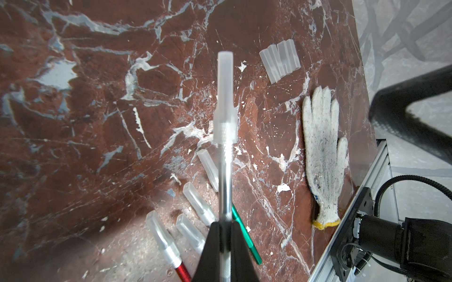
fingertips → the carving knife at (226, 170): 38 mm.
